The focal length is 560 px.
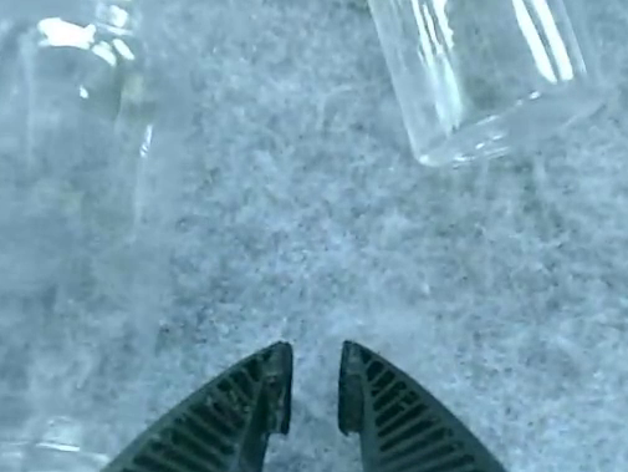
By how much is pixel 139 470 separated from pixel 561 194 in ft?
0.39

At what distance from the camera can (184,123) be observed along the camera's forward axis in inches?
5.54

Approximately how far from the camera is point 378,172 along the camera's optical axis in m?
0.14

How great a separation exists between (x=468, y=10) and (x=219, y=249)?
3.59 inches

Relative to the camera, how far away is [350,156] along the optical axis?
0.466 feet

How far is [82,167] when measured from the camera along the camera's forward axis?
13.7 cm

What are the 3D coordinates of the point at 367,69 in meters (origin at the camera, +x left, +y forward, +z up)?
(-0.014, 0.146, 0.043)

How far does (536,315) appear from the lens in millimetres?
139

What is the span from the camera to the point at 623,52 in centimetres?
15.2

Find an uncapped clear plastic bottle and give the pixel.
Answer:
[46,204]

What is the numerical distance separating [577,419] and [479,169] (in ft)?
0.22

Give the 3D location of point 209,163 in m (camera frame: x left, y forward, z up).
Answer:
(0.026, 0.140, 0.018)

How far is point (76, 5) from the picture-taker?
0.14m

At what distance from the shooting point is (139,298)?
134 mm

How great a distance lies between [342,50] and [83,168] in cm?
7.1
